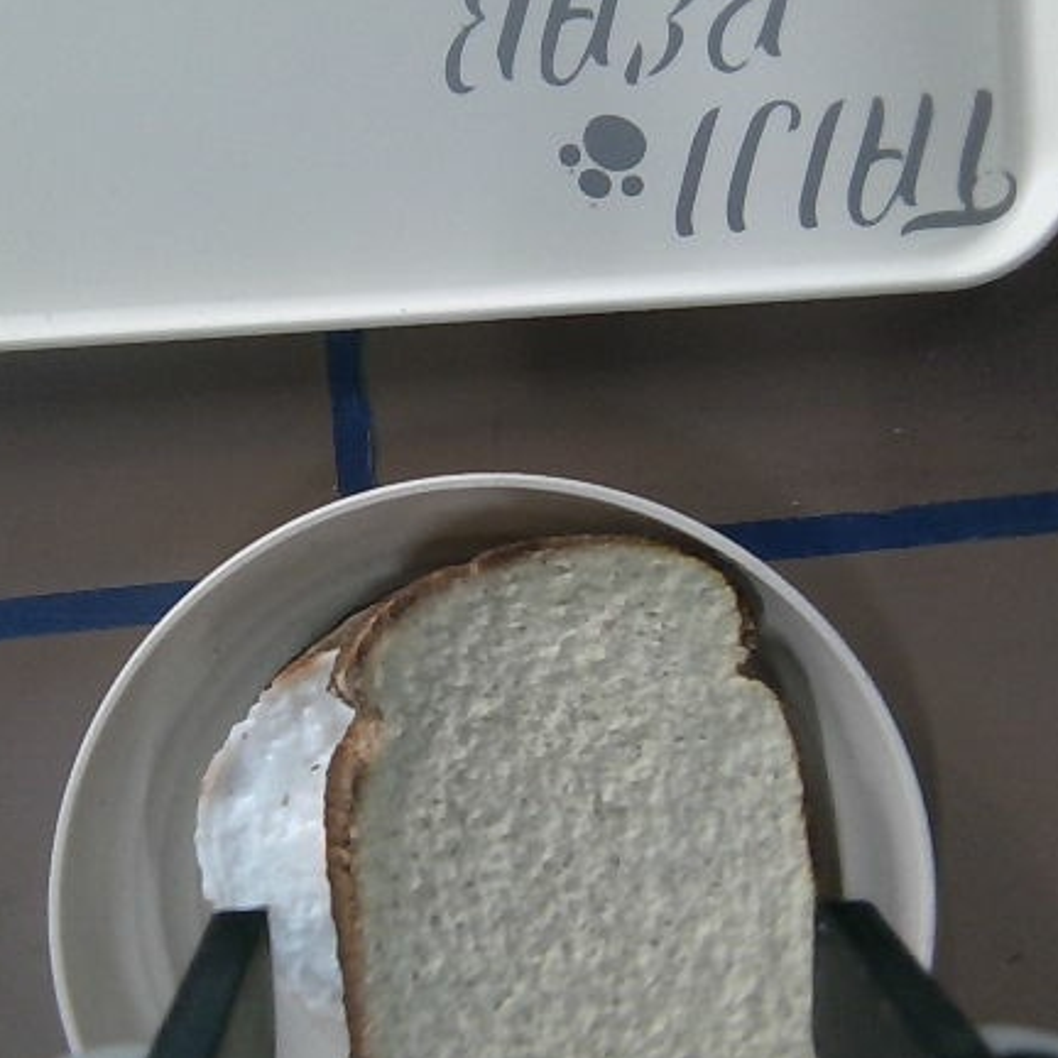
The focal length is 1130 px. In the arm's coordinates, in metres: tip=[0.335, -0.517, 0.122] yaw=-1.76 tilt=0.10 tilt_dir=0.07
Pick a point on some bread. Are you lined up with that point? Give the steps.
Bread: pixel (571, 841)
Going straight down, the gripper lands at: (523, 831)
Error right in the image ≈ 0.011 m
Error up in the image ≈ -0.003 m
Image right, in the arm's axes = (cos(yaw), sin(yaw)) = (cos(-1.76), sin(-1.76)) = (-0.188, -0.982)
Image up, in the arm's axes = (-sin(yaw), cos(yaw)) = (0.982, -0.188)
Move = error right × image right + error up × image up = 0.011 × (-0.188, -0.982) + (-0.003) × (0.982, -0.188) = (-0.005, -0.010) m
Goal = tip + move = (0.335, -0.517) + (-0.005, -0.010) = (0.330, -0.527) m
Length of the move = √((-0.005)² + (-0.010)²) = 0.011 m
Lined up (within 0.02 m)? 0.011 < 0.02, so yes
